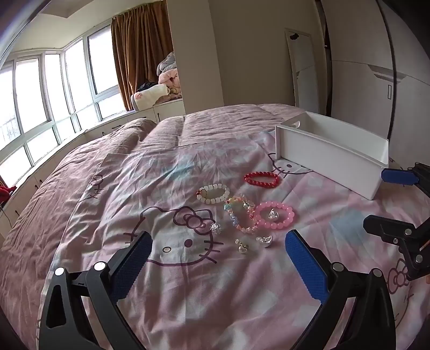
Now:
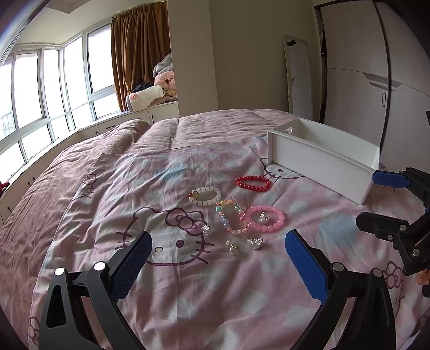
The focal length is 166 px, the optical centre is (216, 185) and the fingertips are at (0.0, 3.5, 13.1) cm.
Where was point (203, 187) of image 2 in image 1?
[211, 185]
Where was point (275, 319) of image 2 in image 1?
[285, 320]
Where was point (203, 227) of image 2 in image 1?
[211, 226]
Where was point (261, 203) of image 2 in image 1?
[271, 200]
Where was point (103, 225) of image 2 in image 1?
[110, 226]
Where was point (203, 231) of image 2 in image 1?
[211, 230]
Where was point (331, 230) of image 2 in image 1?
[342, 226]
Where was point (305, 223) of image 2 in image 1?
[315, 220]
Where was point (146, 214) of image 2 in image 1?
[154, 214]
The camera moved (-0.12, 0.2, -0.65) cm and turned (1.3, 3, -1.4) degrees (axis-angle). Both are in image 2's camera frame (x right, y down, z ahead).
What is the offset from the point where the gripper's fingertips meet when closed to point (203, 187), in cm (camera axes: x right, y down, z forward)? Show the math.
Same point in image 1: (211, 185)
Lens distortion: small
Corrected for the turn = (211, 185) rotated by (-1.3, -3, 1.4) degrees = (202, 189)
Disparity in y = 189 - 187 = 2 px, too small to triangulate
Depth by eye ≈ 37.3 cm
Right of the camera = (x - centre x) * depth / focal length = (203 - 216) * 37.3 / 166 = -2.9 cm
Down from the camera = (y - centre y) * depth / focal length = (187 - 185) * 37.3 / 166 = 0.4 cm
From the fingertips = (right, down, depth) - fingertips = (-2.9, 0.4, 37.3) - (0.0, 3.5, 13.1) = (-2.9, -3.1, 24.2) cm
Between the fingers? no
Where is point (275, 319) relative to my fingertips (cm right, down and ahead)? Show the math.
Same point in image 1: (285, 320)
Lens distortion: too large to triangulate
Depth by eye ≈ 15.1 cm
Right of the camera ≈ 7.6 cm
Down from the camera ≈ 17.3 cm
From the fingertips = (right, down, depth) - fingertips = (7.6, 17.3, 15.1) - (0.0, 3.5, 13.1) = (7.6, 13.8, 2.0) cm
Between the fingers? no
